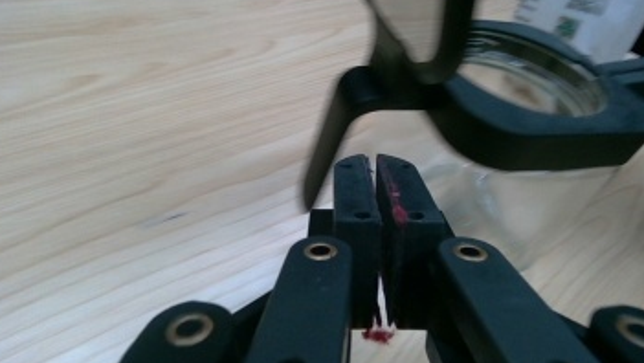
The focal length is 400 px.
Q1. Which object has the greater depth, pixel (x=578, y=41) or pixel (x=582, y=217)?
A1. Probably pixel (x=578, y=41).

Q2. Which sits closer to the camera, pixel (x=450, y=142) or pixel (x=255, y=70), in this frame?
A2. That's pixel (x=450, y=142).

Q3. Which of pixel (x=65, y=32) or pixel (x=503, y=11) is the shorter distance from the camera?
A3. Pixel (x=65, y=32) is closer to the camera.

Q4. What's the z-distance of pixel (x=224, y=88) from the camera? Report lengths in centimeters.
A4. It's roughly 23.5 centimetres from the lens.

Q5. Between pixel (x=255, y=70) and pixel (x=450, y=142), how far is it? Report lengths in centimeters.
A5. approx 17.2 centimetres

